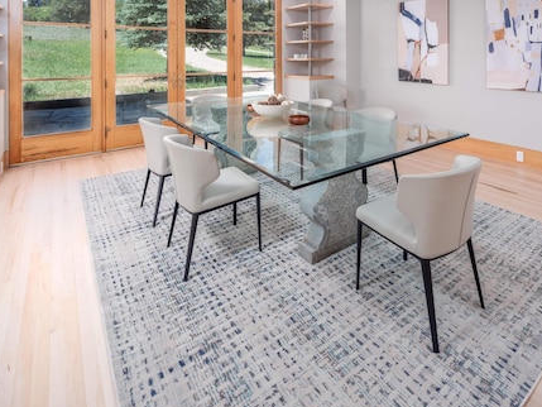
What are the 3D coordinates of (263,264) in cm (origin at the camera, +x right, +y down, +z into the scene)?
(-4, 37, 253)

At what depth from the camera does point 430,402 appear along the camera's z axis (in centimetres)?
148

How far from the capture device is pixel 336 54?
253 inches

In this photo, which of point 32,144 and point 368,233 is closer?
point 368,233

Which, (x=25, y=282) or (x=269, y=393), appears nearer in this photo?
(x=269, y=393)

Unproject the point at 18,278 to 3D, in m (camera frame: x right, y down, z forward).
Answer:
(-1.44, 0.43, 2.50)

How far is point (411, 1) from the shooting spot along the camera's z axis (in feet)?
17.5

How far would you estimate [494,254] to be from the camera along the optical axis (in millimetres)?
2502

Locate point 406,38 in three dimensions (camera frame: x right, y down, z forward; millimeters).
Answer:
(1957, -2380, 5529)

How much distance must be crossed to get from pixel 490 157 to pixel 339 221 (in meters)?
3.31

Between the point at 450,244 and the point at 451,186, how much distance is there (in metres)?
0.32

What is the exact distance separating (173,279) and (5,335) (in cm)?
79

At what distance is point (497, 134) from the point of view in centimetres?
469

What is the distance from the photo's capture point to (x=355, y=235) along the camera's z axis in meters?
2.70

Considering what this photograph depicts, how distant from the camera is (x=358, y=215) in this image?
212cm

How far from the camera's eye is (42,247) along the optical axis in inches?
115

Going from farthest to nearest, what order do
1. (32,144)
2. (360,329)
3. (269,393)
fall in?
(32,144), (360,329), (269,393)

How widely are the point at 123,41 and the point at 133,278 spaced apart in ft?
13.4

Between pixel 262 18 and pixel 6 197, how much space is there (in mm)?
4500

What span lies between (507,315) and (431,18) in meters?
4.50

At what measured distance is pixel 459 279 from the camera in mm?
2246

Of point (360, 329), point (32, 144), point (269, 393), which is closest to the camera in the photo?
point (269, 393)
